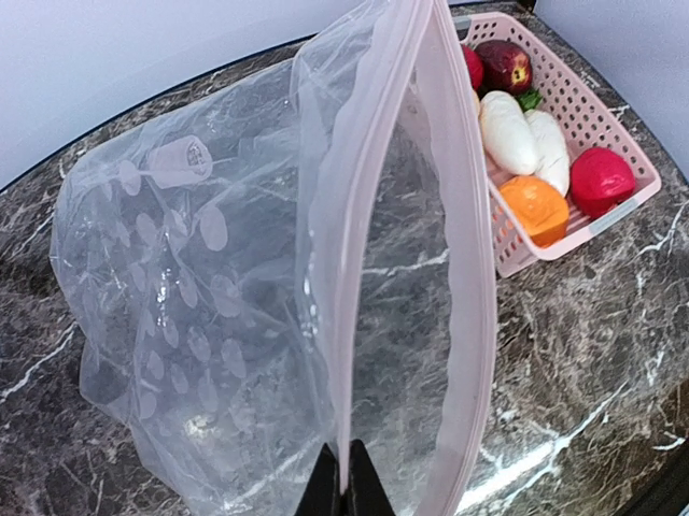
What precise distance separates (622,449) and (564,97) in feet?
1.303

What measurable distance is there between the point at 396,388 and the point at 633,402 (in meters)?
0.259

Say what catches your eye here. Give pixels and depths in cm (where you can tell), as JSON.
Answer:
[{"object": "dark marble table", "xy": [604, 356], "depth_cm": 29.5}, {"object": "zip-top bag", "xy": [183, 270]}, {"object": "pinkish zipper", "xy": [339, 324]}, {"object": "maroon fruit", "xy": [505, 65], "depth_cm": 35.6}, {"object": "pink basket", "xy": [587, 102], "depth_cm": 32.5}]

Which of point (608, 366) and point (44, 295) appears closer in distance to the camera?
point (608, 366)

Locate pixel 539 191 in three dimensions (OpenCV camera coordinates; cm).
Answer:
(18.7, -6.2, 29.8)

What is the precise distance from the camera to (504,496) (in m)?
0.257

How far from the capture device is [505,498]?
25.6cm

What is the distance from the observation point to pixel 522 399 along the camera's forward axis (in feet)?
0.946

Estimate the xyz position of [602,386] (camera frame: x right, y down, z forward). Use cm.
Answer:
(26.4, 12.6, 28.5)

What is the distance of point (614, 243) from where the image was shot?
1.111ft

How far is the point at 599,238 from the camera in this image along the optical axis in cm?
34.2

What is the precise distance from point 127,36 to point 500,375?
578 mm

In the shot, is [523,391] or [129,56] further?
[129,56]

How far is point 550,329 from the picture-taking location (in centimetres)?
31.0

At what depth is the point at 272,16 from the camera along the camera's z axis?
1.449 ft

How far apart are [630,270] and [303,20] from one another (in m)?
0.547

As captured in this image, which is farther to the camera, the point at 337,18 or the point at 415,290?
the point at 337,18

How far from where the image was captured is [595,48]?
47.8 cm
